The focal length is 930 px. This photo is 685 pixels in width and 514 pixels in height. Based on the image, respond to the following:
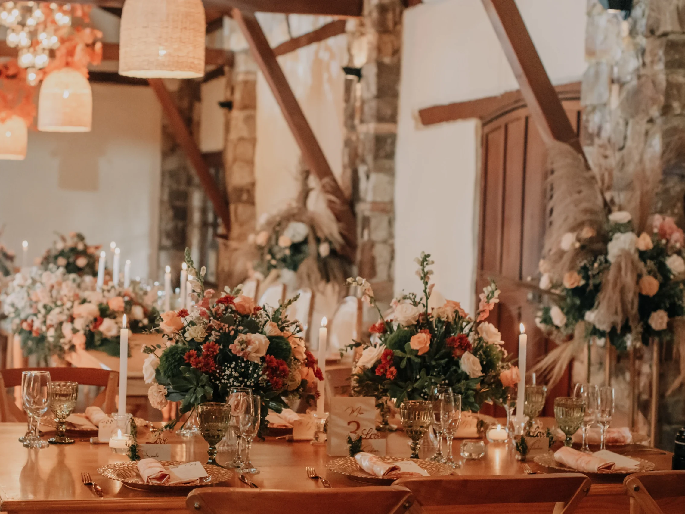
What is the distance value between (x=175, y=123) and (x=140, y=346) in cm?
571

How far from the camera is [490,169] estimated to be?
5.95m

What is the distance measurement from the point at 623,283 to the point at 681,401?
0.67 metres

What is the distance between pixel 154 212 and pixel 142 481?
9710 mm

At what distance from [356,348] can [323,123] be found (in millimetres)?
5111

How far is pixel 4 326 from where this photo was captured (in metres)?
7.58

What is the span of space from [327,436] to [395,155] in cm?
459

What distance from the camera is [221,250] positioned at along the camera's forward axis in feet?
32.2

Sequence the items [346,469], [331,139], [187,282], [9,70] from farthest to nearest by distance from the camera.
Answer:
[9,70] > [331,139] > [187,282] > [346,469]

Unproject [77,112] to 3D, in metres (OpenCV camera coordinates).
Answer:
(-1.41, -0.77, 4.94)

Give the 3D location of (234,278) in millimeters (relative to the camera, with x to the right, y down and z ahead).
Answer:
(-837, 163, 7202)

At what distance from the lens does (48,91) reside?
4.98 metres

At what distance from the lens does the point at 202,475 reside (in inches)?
82.4

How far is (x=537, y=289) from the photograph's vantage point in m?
4.46

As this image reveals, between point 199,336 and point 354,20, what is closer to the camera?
point 199,336

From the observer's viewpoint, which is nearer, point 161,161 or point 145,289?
point 145,289

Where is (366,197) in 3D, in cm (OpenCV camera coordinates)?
(18, -44, 695)

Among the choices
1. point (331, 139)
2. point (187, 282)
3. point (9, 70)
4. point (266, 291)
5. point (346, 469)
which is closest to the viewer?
point (346, 469)

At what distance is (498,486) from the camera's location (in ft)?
5.67

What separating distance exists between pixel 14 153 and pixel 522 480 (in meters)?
6.47

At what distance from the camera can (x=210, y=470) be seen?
2.19m

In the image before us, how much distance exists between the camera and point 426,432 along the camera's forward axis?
2.49 m

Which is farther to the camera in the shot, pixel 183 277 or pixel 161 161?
pixel 161 161
